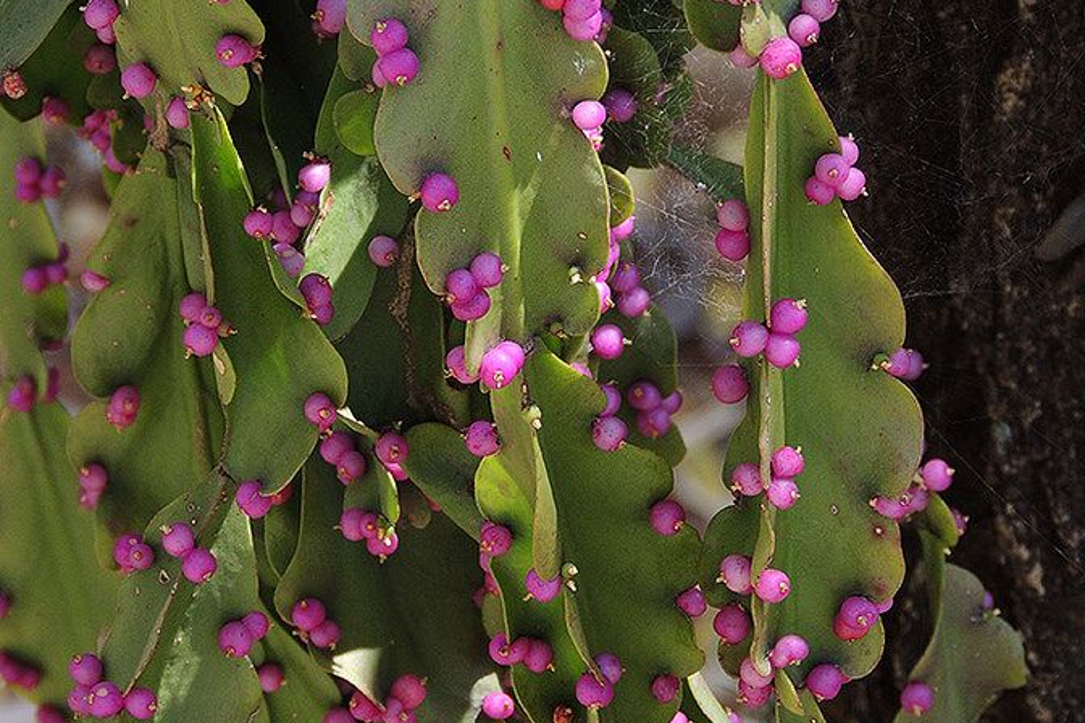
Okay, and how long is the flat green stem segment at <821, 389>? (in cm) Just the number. 11.8
